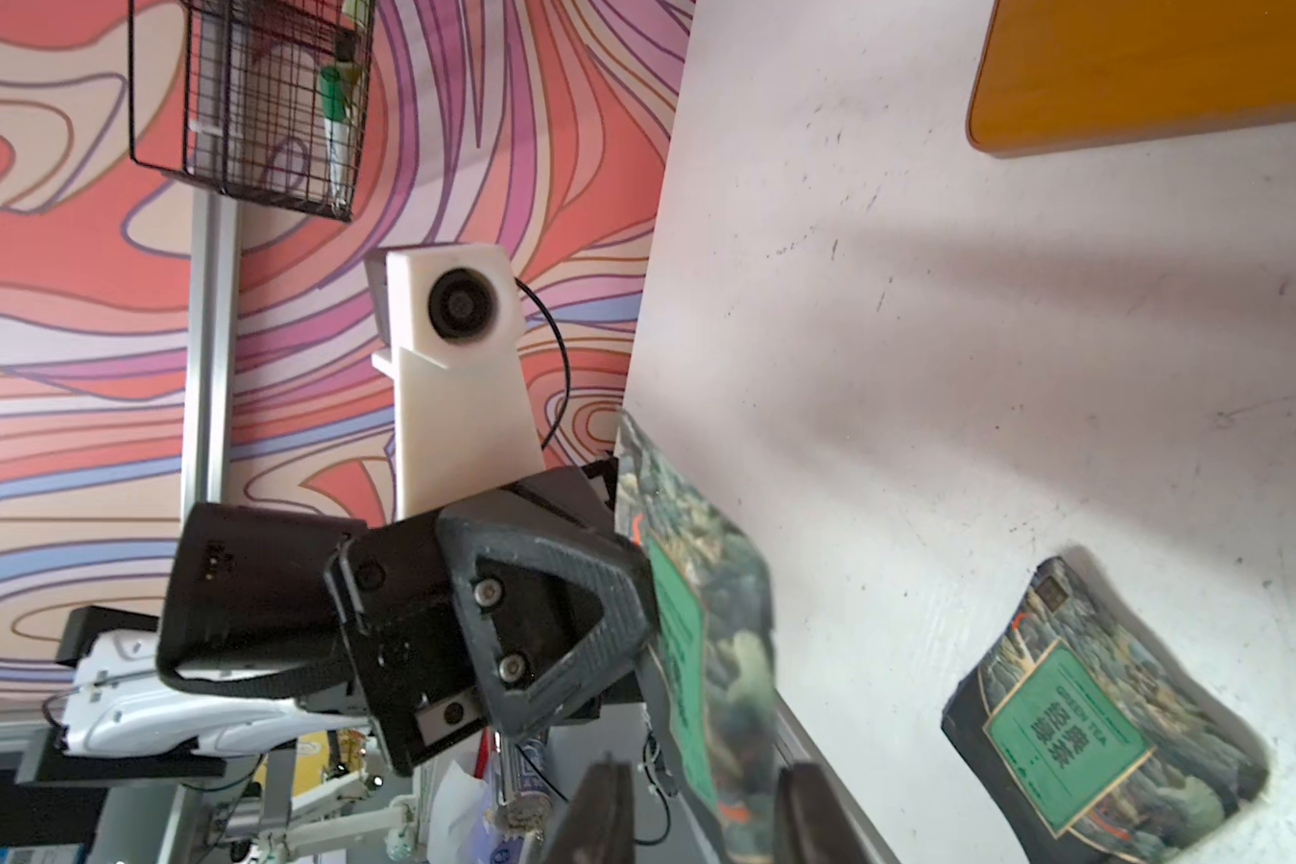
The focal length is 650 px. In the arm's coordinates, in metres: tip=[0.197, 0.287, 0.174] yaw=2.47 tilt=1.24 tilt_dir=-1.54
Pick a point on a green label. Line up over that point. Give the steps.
Green label: pixel (1069, 744)
Spot straight below the gripper: (1278, 753)
Offset right in the image: about -0.055 m
Offset up in the image: about -0.002 m
Image right, in the arm's axes = (cos(yaw), sin(yaw)) = (cos(2.47), sin(2.47)) = (-0.783, 0.622)
Image up, in the arm's axes = (-sin(yaw), cos(yaw)) = (-0.622, -0.783)
Move = offset right * image right + offset up * image up = -0.055 * (-0.783, 0.622) + (-0.002) * (-0.622, -0.783) = (0.044, -0.033) m
Target = tip + move = (0.197, 0.287) + (0.044, -0.033) = (0.241, 0.254) m
Length of the move = sqrt(0.044^2 + (-0.033)^2) = 0.055 m
Lined up to begin with (within 0.02 m)? 0.055 >= 0.02, so no
